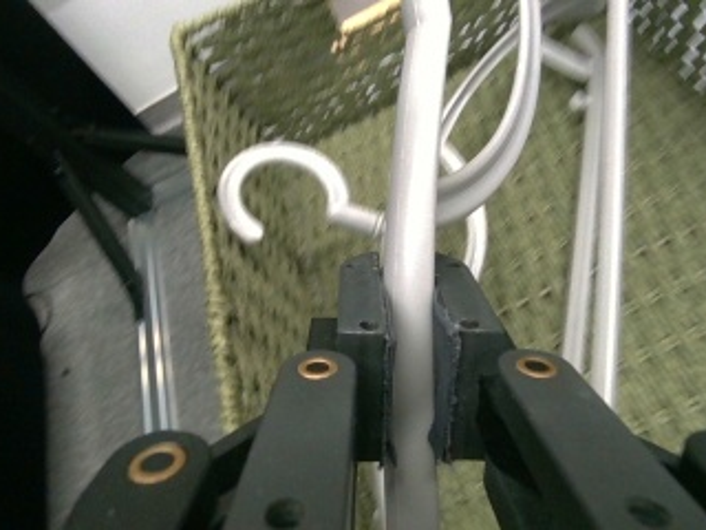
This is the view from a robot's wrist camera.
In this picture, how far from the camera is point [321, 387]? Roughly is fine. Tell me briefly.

Somewhere near 7 cm.

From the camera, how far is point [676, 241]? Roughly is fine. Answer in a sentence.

Point [676, 241] sits about 24 cm away.

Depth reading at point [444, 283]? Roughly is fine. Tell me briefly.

Approximately 10 cm.

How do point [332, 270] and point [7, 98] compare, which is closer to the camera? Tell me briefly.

Going with point [332, 270].

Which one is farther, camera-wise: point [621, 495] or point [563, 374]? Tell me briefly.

Farther: point [563, 374]

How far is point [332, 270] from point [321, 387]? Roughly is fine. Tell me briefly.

About 23 cm apart.

